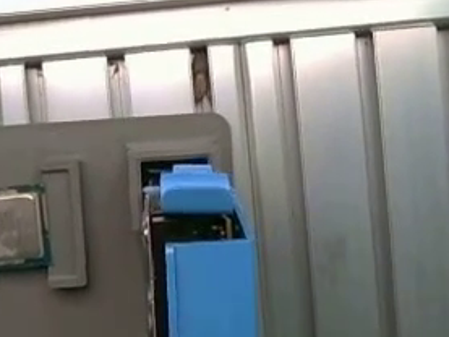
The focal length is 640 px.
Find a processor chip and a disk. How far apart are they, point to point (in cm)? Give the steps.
Processor chip: pixel (5, 229), depth ~ 29.0 cm
Disk: pixel (205, 289), depth ~ 14.9 cm
Difference across the image ~ 8.2 cm
Depth difference = 29.0 - 14.9 = 14.1 cm
Total distance = sqrt(difference across the image**2 + depth difference**2) = sqrt(8.2**2 + 14.1**2) = 16.3 cm
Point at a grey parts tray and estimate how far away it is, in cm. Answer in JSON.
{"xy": [62, 321], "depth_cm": 30.2}
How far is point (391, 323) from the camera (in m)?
0.312
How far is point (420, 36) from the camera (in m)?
0.309
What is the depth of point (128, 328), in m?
0.302
